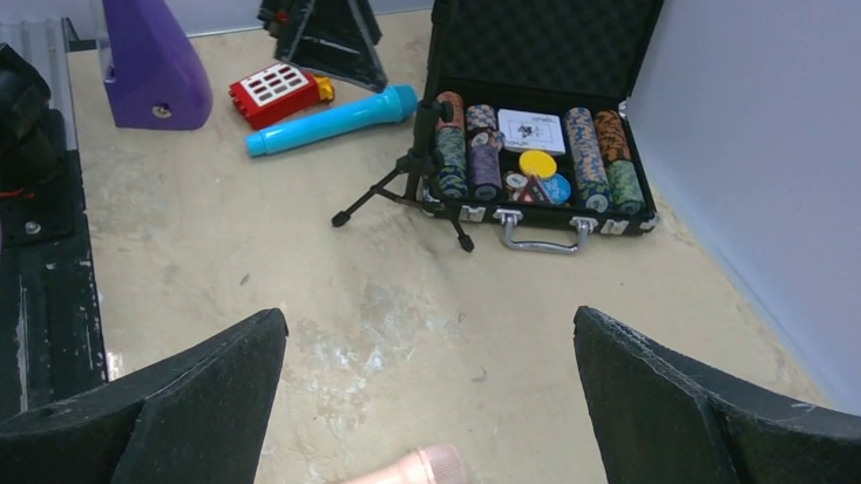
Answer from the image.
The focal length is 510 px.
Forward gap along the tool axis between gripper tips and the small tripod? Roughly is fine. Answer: 38cm along the approach axis.
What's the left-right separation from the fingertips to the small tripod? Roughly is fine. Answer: Something like 1cm to the left.
